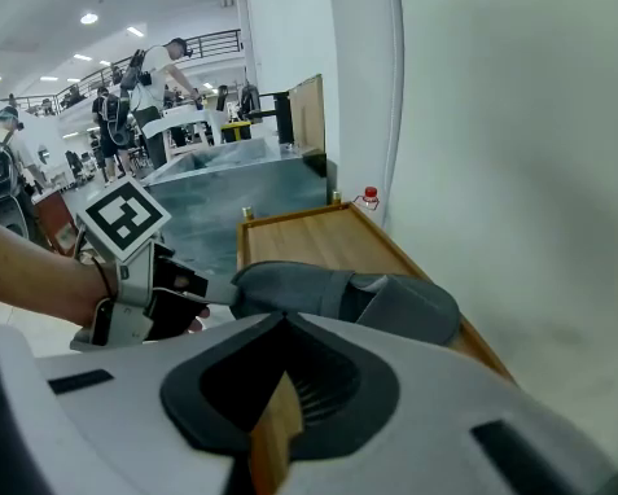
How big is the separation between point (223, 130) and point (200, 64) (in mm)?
4879

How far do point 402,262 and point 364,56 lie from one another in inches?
17.97

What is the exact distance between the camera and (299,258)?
376 mm

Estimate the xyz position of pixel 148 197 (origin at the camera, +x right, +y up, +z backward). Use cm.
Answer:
(-15.0, 4.3, -14.3)

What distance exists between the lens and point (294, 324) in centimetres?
10.0

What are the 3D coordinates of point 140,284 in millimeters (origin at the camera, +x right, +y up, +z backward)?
(-133, -35, -124)

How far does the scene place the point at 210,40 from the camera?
344.0cm

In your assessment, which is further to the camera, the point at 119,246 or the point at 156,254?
the point at 156,254

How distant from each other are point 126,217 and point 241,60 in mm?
7189

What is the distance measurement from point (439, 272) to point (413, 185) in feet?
0.72

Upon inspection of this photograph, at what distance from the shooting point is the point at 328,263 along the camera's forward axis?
0.36 meters

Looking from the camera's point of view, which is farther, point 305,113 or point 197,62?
point 197,62

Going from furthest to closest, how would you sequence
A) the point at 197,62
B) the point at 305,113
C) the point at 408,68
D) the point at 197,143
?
the point at 197,62, the point at 197,143, the point at 305,113, the point at 408,68

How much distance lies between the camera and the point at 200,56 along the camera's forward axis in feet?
12.07

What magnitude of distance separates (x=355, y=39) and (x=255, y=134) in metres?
1.38

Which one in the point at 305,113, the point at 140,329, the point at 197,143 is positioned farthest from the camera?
the point at 197,143

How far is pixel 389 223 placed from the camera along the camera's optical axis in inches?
22.80

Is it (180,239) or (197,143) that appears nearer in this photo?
(180,239)

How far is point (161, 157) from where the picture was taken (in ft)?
5.05

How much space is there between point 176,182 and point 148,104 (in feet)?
6.64

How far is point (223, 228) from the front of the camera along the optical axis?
48.8 centimetres

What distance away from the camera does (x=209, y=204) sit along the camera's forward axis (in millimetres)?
435

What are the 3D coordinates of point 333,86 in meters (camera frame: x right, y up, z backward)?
(0.068, 0.372, -0.364)
